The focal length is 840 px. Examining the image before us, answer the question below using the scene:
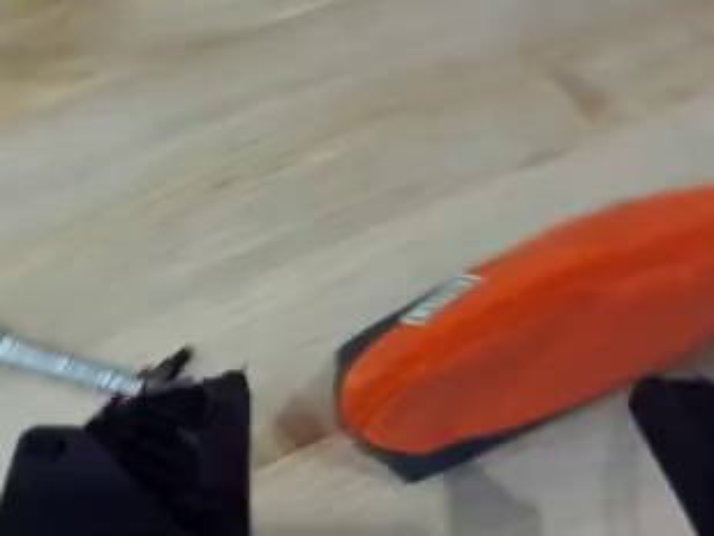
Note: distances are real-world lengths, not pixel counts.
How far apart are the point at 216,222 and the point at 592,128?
218 millimetres

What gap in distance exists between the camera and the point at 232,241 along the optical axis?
0.439 meters

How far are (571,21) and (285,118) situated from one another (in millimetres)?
181

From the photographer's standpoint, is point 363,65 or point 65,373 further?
point 363,65

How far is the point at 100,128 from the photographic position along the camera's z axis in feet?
1.479

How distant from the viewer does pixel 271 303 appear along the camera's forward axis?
0.430 meters

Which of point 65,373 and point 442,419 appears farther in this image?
point 65,373

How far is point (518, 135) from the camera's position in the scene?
48.8cm

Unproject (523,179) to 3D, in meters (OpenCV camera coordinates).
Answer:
(0.089, -0.048, 0.478)

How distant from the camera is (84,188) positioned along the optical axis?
0.437m

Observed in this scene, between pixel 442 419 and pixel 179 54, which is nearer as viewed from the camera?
pixel 442 419

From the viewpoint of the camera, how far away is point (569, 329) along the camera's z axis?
36.2 cm

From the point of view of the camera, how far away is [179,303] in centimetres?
42.2

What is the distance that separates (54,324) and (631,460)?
295mm

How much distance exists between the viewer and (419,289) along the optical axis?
44.5 cm

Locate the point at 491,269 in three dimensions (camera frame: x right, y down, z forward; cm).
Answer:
(5.7, 0.1, 37.8)

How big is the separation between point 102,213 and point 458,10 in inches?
9.39

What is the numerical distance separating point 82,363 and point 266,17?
0.748ft

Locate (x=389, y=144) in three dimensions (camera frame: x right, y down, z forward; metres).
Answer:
(0.017, -0.067, 0.474)

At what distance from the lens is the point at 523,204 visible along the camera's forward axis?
0.472 metres

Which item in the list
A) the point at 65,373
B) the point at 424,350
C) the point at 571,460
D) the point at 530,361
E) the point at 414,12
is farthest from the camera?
the point at 414,12

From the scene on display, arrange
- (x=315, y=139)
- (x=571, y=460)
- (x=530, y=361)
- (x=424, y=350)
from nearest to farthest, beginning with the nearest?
(x=424, y=350), (x=530, y=361), (x=571, y=460), (x=315, y=139)

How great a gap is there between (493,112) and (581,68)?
61 mm
